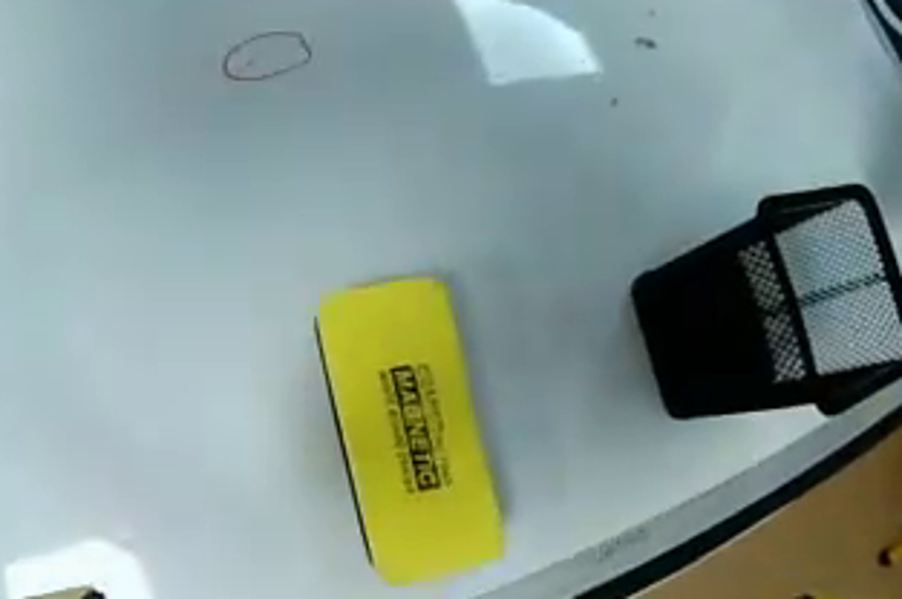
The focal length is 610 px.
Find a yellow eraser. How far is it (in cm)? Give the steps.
Location: (393, 358)
Edges: (376, 286), (442, 578)
Size in the image = sqrt((442 - 376)^2 + (578 - 286)^2) = 299 px
Real size: about 10.9 cm
Distance = focal length * real size / size in the image = 610 * 10.9 / 299 = 22.2 cm
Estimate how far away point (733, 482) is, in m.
0.275
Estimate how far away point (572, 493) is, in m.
0.253
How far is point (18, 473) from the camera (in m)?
0.197
